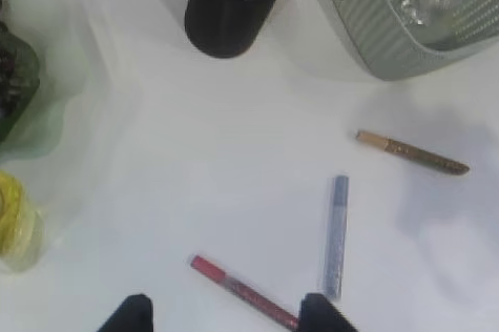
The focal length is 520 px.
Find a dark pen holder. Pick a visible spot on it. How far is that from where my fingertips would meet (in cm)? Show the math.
Where the fingertips would meet: pixel (227, 329), depth ≈ 12.0 cm
Dark pen holder: pixel (222, 21), depth ≈ 48.9 cm
Forward = object depth - fingertip depth = 48.9 - 12.0 = 36.9 cm
Right of the fingertips ≈ 0.2 cm
Down from the fingertips ≈ -19.4 cm
Straight-line distance = sqrt(forward^2 + right^2 + down^2) = sqrt(36.9^2 + 0.2^2 + (-19.4)^2) = 41.7 cm
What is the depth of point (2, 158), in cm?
47.1
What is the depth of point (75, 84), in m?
0.460
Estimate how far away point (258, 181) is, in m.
0.525
